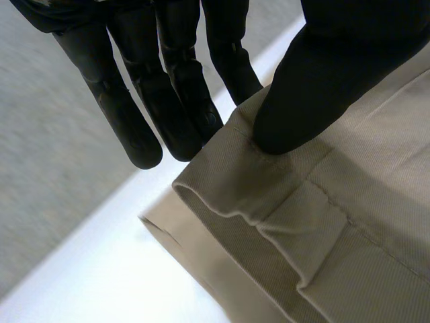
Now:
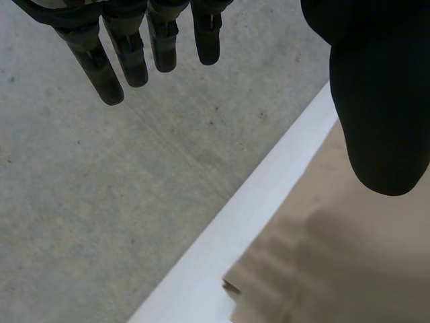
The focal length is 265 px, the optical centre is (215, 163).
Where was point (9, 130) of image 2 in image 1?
out of view
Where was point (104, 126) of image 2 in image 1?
[35, 55]
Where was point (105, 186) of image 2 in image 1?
[37, 120]
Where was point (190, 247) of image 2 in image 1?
[123, 185]
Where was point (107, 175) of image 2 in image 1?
[39, 108]
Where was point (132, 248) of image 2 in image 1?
[65, 182]
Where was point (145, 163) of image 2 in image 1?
[81, 100]
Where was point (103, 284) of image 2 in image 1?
[34, 213]
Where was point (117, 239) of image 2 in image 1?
[49, 173]
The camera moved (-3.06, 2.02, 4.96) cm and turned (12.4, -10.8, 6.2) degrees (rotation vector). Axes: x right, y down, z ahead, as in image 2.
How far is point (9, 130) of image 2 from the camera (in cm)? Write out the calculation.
Same point in image 1: out of view, so can't triangulate
Depth by eye ≈ 49.8 cm
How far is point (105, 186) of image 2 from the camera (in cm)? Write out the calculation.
Same point in image 1: (37, 120)
Lens distortion: small
With the camera's turn undone = (37, 120) rotated by (-12.4, 10.8, -6.2) degrees = (102, 194)
Shift in y = 194 - 186 = 8 px, too small to triangulate
Depth by eye ≈ 53.8 cm
